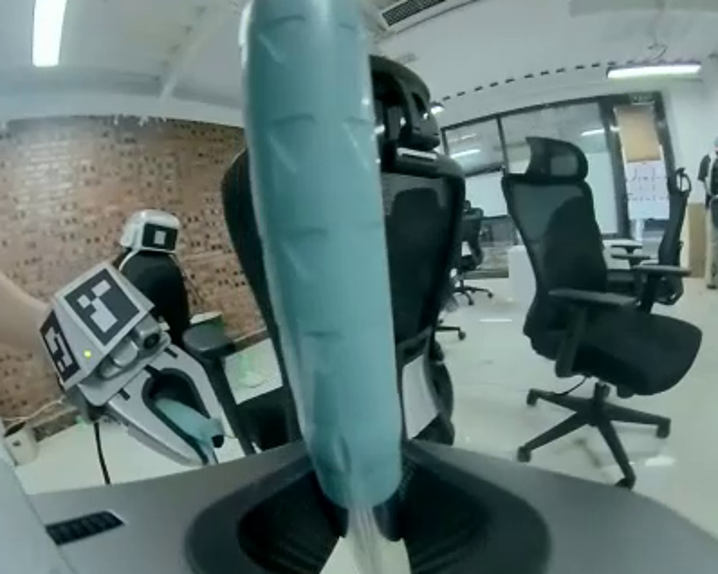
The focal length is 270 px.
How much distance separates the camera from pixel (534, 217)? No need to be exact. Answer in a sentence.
The camera is separated from pixel (534, 217) by 85 centimeters.

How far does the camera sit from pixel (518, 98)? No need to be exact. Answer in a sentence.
The z-distance from the camera to pixel (518, 98) is 318 centimeters.

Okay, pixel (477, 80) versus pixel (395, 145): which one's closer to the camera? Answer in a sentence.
Out of pixel (477, 80) and pixel (395, 145), closest to the camera is pixel (395, 145).

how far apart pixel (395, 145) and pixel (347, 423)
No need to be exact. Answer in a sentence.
The straight-line distance between pixel (395, 145) and pixel (347, 423) is 38 centimeters.

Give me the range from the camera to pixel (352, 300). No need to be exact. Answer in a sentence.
The distance between the lens and pixel (352, 300) is 7 centimeters.

